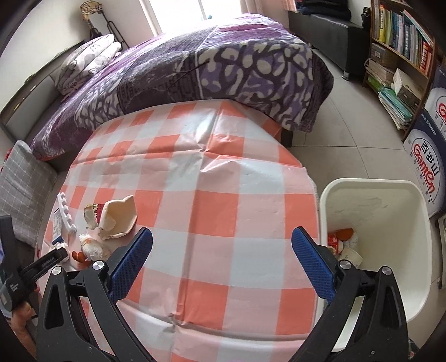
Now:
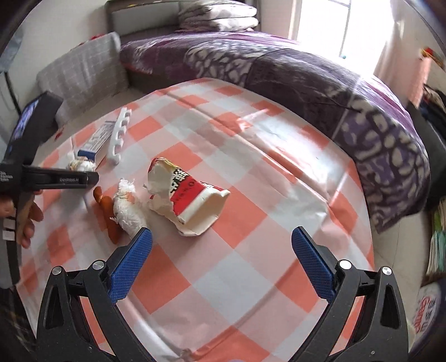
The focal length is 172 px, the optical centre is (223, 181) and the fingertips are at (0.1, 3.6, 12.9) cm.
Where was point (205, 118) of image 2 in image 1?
[104, 160]
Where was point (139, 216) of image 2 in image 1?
[96, 246]
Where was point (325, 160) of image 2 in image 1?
[193, 121]
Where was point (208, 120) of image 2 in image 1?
[106, 161]
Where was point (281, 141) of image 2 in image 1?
[154, 135]
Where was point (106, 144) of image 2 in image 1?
[62, 224]
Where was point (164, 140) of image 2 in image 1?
[91, 194]
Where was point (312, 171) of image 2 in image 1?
[183, 137]
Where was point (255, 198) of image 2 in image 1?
[151, 187]
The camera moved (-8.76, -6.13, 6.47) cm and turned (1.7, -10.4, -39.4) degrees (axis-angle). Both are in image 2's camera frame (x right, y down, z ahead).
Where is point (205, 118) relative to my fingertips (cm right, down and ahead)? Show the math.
Same point in image 1: (104, 160)
Lens distortion: too large to triangulate
Depth ≈ 28.2 cm
Right of the camera ≈ -3.1 cm
Down from the camera ≈ -10.9 cm
Offset = (right, down, depth) − fingertips = (-3.1, -10.9, 28.2) − (0.1, 3.6, 12.9) = (-3.2, -14.5, 15.3) cm
Would closing now pinch that exact spot? no
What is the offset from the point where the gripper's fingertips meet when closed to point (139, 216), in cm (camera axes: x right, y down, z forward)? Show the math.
Same point in image 1: (96, 246)
Lens distortion: too large to triangulate
Depth ≈ 15.5 cm
Right of the camera ≈ -8.4 cm
Down from the camera ≈ 3.4 cm
Offset = (right, down, depth) − fingertips = (-8.4, 3.4, 15.5) − (0.1, 3.6, 12.9) = (-8.5, -0.2, 2.6) cm
Would closing now pinch that exact spot? no
